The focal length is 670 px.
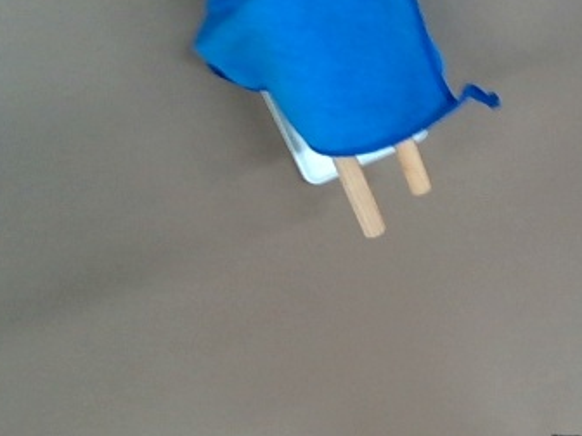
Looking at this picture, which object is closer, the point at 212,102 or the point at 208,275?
the point at 212,102

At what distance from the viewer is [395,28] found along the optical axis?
0.387m

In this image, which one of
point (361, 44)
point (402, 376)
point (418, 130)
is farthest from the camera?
point (402, 376)

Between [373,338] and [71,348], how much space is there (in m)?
0.249

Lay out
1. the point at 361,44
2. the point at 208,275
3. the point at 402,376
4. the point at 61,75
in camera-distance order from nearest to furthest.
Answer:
the point at 361,44 < the point at 61,75 < the point at 208,275 < the point at 402,376

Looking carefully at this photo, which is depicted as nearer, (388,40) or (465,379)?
(388,40)

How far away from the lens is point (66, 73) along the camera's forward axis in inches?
19.49

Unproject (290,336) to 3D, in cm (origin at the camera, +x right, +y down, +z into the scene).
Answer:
(0.1, 10.2, 59.1)

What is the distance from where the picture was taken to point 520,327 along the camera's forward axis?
0.610 meters

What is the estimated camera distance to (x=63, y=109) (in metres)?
0.504

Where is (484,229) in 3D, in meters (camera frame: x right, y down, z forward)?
(0.168, 0.010, 0.568)

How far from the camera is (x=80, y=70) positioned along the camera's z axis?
1.624 feet

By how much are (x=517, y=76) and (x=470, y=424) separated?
0.343 m

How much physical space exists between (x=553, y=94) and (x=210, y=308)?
0.335 m

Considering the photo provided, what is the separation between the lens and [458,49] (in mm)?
507

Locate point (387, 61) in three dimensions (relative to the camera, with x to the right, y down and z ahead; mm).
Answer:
(56, -91, 384)

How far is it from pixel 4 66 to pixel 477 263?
1.303 ft

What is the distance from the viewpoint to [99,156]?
1.703ft

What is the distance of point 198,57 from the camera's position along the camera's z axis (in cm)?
49.7

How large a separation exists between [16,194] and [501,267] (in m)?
0.395

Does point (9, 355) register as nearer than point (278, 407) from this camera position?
Yes

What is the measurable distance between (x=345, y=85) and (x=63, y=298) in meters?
0.309

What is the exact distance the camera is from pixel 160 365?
59.0cm
